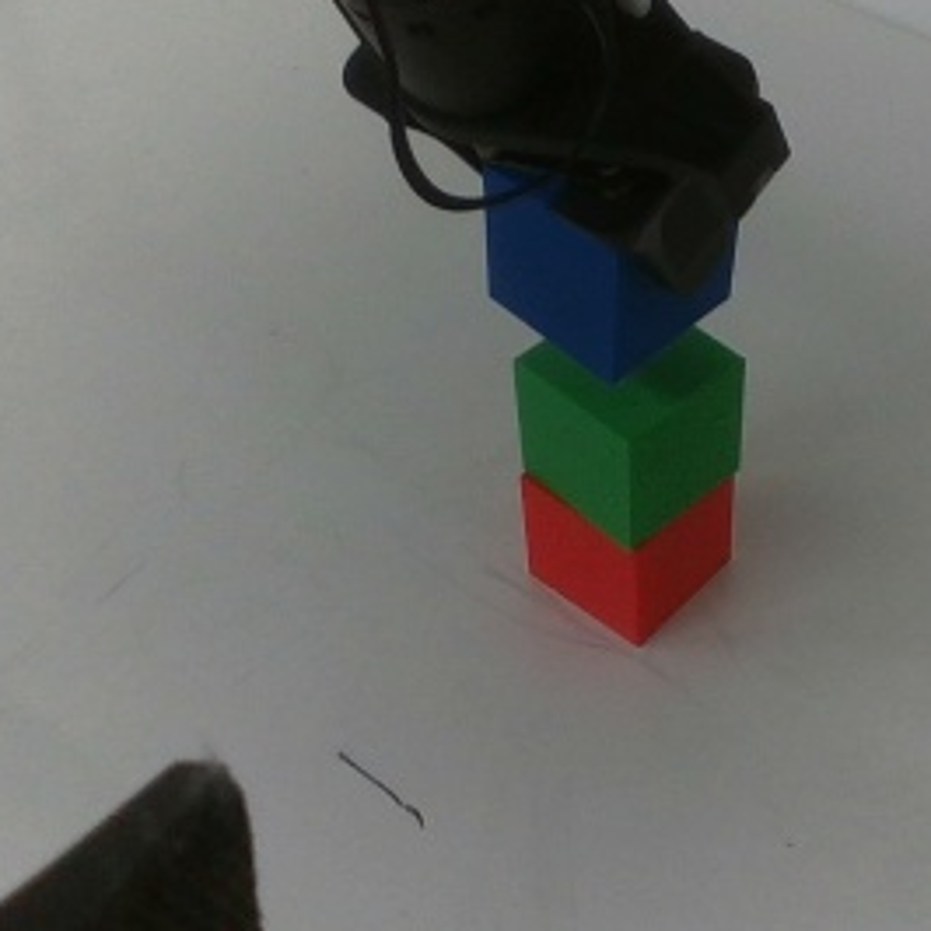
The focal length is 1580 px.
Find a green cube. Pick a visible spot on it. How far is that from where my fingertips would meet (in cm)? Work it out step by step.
Where the fingertips would meet: pixel (679, 883), depth ~ 11.9 cm
Green cube: pixel (631, 442), depth ~ 44.9 cm
Ahead = object depth - fingertip depth = 44.9 - 11.9 = 33.0 cm
Right of the fingertips ~ 0.7 cm
Down from the fingertips ~ -3.6 cm
Total distance = sqrt(ahead**2 + right**2 + down**2) = sqrt(33.0**2 + 0.7**2 + (-3.6)**2) = 33.2 cm
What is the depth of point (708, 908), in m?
0.46
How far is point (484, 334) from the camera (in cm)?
62.4
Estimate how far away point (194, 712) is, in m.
0.51
